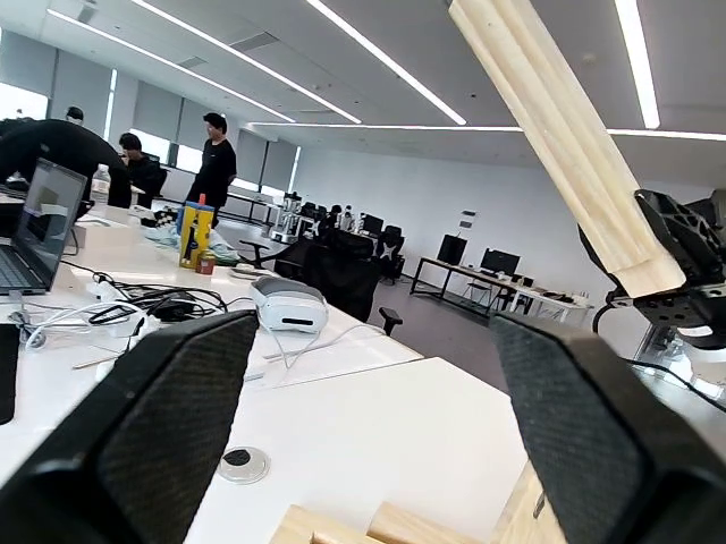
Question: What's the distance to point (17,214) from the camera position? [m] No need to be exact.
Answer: About 0.88 meters from the camera.

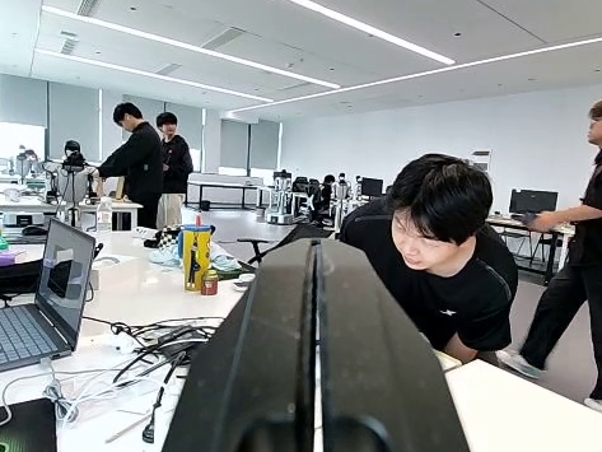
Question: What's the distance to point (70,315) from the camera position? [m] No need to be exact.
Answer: About 0.84 meters from the camera.

